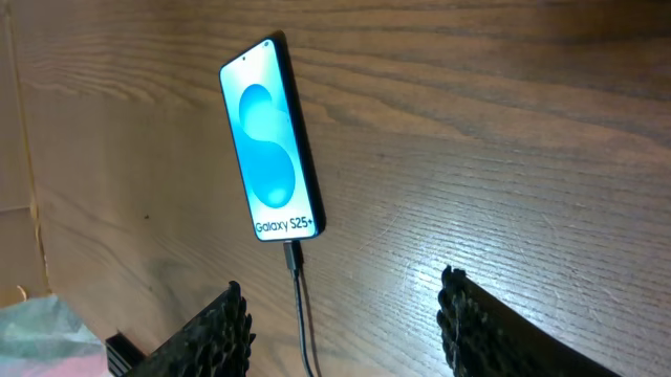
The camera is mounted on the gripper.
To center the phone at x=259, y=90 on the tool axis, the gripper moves 5.9 centimetres to the left and 2.9 centimetres up.
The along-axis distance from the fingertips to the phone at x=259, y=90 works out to 20.6 centimetres.
